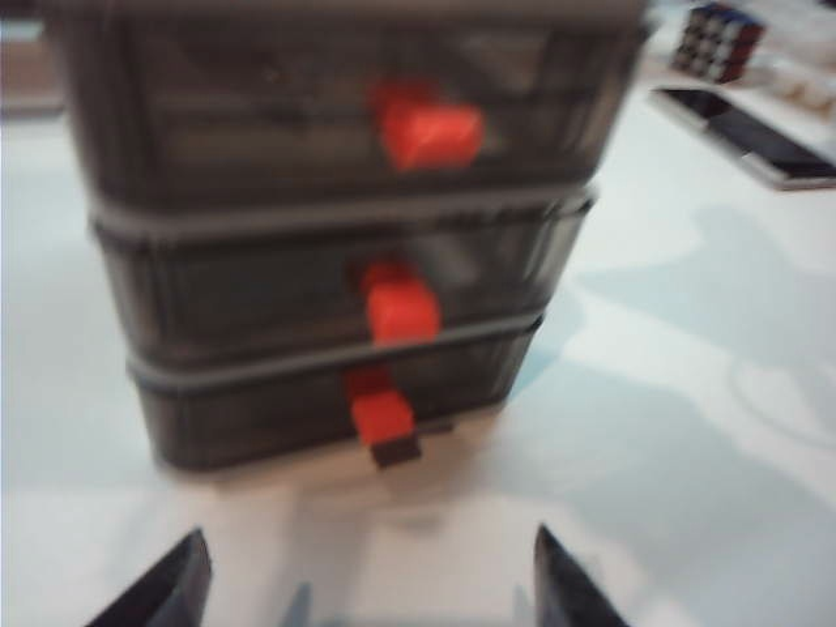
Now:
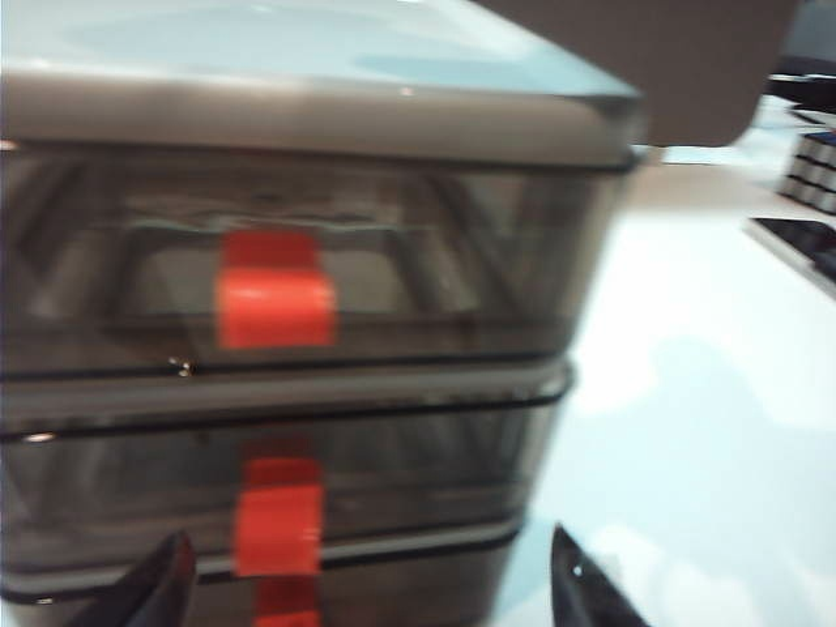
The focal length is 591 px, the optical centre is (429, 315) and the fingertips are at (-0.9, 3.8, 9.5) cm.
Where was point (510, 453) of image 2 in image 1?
[534, 261]
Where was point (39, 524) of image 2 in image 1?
[185, 333]
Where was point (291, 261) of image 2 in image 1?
[429, 101]
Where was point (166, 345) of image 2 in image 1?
[326, 173]
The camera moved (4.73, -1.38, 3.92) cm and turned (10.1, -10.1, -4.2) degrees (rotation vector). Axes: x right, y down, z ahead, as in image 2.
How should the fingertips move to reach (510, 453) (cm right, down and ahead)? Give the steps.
Match in image 1: (534, 261)
Lens distortion: small
Without the rotation = (534, 261) rotated by (-10.1, 10.1, 4.2) degrees = (646, 378)
Disparity in x = 646 - 510 = 136 px
Pixels from centre = 646 - 429 = 217 px
Depth = (focal length · move right - pixels from centre · move ahead) / disparity = (591 · 4.73 - 217 · 3.92) / 136 = (2795.43 - 850.64) / 136 = 1944.79 / 136 = 14.3 cm
Right of the camera = (x - centre x) · depth / focal length = (510 - 429) · 14.3 / 591 = 2.0 cm
Down from the camera = (y - centre y) · depth / focal length = (453 - 315) · 14.3 / 591 = 3.3 cm
From the fingertips = (right, down, depth) - fingertips = (2.0, 3.3, 14.3) - (-0.9, 3.8, 9.5) = (2.9, -0.5, 4.8) cm
Between the fingers? no
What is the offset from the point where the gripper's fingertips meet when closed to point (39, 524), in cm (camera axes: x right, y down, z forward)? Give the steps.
Match in image 1: (185, 333)
Lens distortion: small
Without the rotation = (185, 333) rotated by (-10.1, 10.1, 4.2) degrees = (292, 421)
Disparity in x = 292 - 39 = 253 px
Pixels from centre = 292 - 429 = -137 px
Depth = (focal length · move right - pixels from centre · move ahead) / disparity = (591 · 4.73 - (-137) · 3.92) / 253 = (2795.43 - (-537.04)) / 253 = 3332.47 / 253 = 13.2 cm
Right of the camera = (x - centre x) · depth / focal length = (39 - 429) · 13.2 / 591 = -8.7 cm
Down from the camera = (y - centre y) · depth / focal length = (524 - 315) · 13.2 / 591 = 4.7 cm
From the fingertips = (right, down, depth) - fingertips = (-8.7, 4.7, 13.2) - (-0.9, 3.8, 9.5) = (-7.8, 0.9, 3.7) cm
Between the fingers? no
